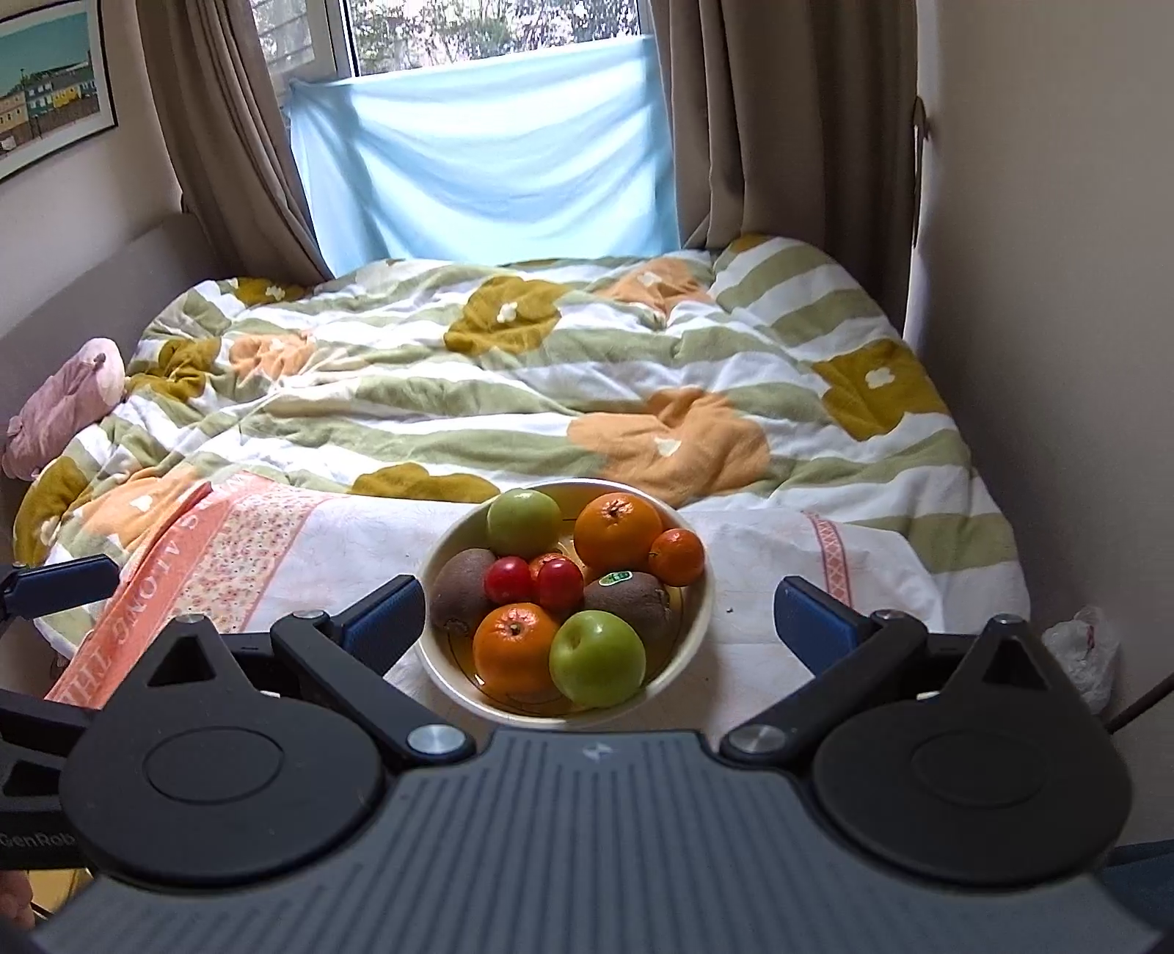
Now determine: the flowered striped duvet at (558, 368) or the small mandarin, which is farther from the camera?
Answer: The flowered striped duvet.
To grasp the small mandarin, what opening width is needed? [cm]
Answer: 3.6 cm.
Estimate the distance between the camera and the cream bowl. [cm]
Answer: 31.6 cm.
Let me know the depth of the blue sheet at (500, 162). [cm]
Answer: 138.2 cm.
